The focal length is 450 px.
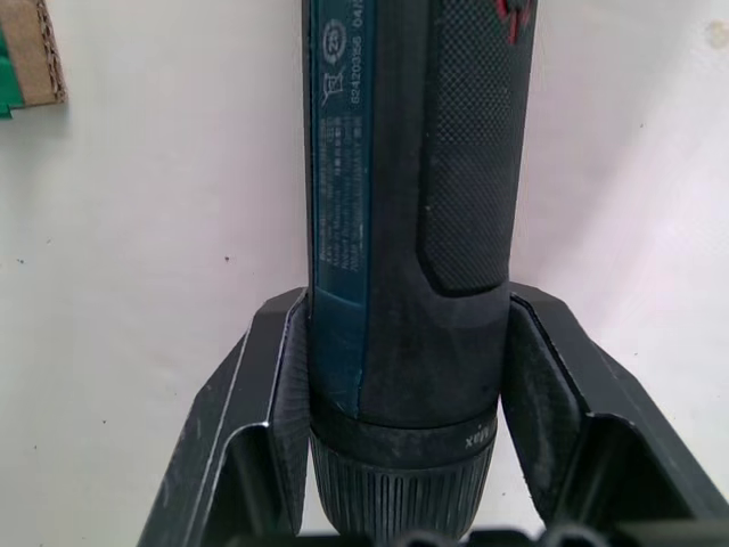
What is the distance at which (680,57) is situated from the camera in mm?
89

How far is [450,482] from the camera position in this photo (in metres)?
0.080

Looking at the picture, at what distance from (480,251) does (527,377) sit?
24mm

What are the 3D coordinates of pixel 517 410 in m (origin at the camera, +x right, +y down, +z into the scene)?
(0.027, 0.025, 0.079)

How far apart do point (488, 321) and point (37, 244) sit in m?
0.114

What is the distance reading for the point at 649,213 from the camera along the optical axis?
0.100 metres

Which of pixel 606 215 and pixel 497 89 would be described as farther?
pixel 606 215

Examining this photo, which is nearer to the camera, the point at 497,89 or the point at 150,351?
the point at 497,89

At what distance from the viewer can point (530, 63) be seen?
69mm

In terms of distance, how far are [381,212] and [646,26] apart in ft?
0.230

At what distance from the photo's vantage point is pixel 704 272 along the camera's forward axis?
0.104 meters

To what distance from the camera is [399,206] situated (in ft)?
0.215

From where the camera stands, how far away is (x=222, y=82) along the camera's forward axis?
0.092m

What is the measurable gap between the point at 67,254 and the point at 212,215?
1.72 inches

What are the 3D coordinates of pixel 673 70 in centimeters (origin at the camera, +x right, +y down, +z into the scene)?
(6.3, -4.1, 9.0)

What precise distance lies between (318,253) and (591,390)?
0.151 feet

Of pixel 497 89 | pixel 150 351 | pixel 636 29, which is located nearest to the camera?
pixel 497 89

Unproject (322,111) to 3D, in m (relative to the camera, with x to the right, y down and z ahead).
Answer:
(-0.006, -0.024, 0.068)

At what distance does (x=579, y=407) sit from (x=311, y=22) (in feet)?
0.220

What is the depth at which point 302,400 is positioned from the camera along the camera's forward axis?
0.079m

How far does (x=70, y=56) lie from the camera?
9.6cm

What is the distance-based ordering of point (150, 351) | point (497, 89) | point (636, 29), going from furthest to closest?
point (150, 351) → point (636, 29) → point (497, 89)

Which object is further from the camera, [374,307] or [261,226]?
[261,226]
